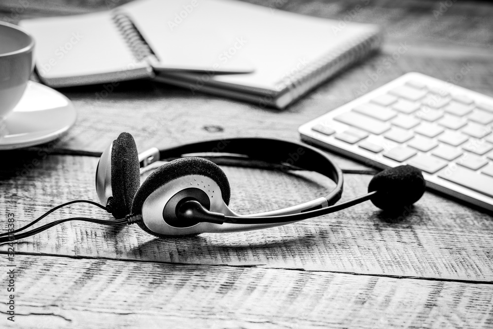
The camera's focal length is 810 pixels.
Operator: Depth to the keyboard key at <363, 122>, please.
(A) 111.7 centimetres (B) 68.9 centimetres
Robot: B
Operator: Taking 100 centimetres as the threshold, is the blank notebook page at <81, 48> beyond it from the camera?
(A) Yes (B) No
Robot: B
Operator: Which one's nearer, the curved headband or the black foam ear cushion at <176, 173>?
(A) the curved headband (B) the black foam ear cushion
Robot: B
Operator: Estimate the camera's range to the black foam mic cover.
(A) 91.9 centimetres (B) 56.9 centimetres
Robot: B
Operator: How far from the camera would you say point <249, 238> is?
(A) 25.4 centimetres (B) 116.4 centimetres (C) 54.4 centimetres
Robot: C
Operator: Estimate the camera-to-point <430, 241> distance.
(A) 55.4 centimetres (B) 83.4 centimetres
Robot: A
